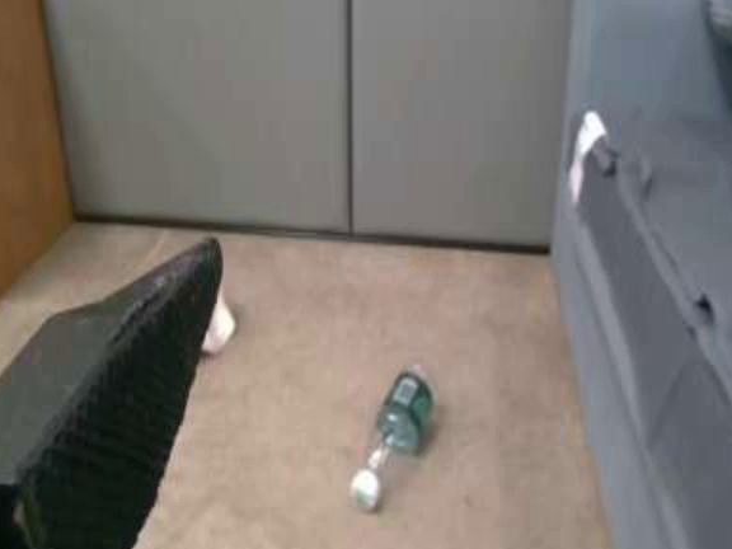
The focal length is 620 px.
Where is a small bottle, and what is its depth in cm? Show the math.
Location: (407, 413)
Edges: (376, 432), (419, 449)
Size in pixels = √((419 - 376)² + (449 - 432)²) = 46 px
Physical size ≈ 5.9 cm
Distance from the camera = focal length × physical size / size in pixels = 620 × 5.9 / 46 = 79.5 cm
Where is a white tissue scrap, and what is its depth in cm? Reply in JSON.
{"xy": [592, 130], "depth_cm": 79.8}
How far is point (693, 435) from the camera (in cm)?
43.2
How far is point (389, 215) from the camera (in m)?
1.234
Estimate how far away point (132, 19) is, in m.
1.132
